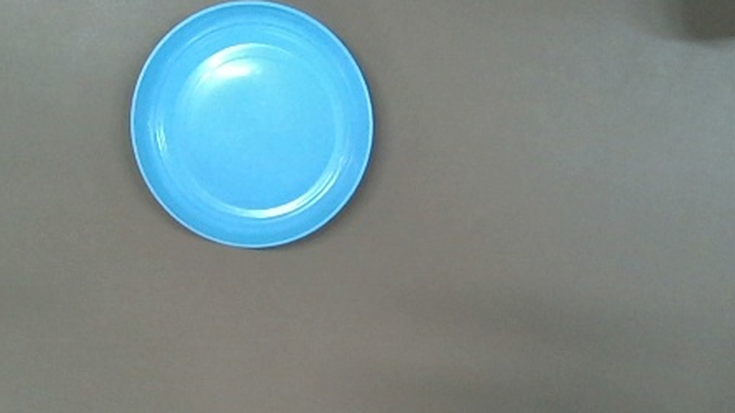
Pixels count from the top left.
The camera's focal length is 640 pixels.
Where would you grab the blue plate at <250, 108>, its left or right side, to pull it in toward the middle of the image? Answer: right
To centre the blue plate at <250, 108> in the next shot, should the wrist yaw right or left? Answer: left
